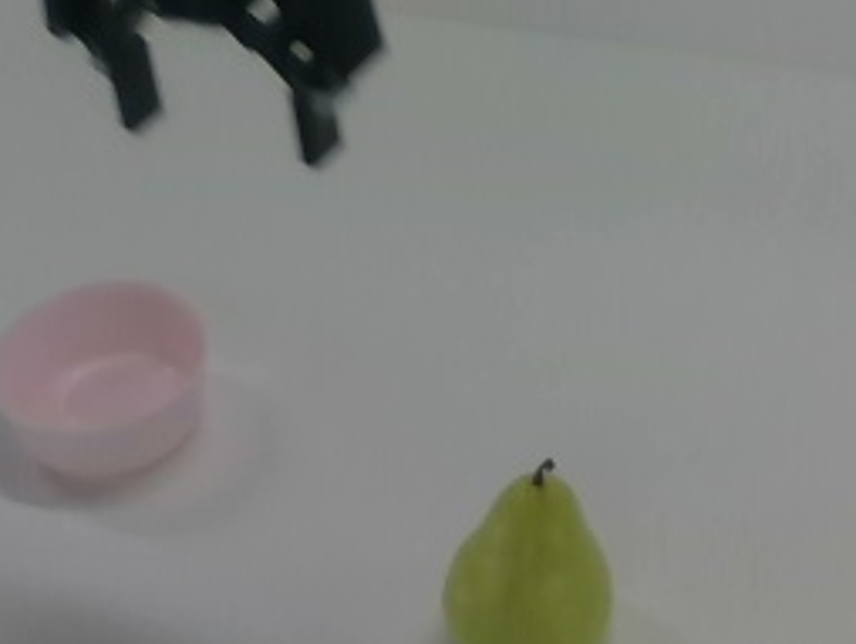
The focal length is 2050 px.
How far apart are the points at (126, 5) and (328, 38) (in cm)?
9.2
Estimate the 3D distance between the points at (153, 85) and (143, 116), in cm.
1.4
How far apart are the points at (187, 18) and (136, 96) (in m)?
0.065
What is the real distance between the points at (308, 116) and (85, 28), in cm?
11.0
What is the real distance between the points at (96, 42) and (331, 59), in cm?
11.8
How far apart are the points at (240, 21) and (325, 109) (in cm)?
5.0
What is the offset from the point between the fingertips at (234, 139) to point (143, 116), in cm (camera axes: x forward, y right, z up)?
1.9, -3.9, 1.0
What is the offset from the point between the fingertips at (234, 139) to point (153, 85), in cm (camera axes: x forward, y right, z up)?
2.1, -3.5, 2.3
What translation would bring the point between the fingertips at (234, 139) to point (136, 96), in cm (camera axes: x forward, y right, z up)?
1.2, -4.1, 1.8
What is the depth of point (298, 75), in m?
0.791
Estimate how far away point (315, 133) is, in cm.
81.0
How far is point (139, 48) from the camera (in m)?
0.860
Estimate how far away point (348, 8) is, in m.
0.773
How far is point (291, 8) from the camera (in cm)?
79.9
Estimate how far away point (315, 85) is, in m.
0.791
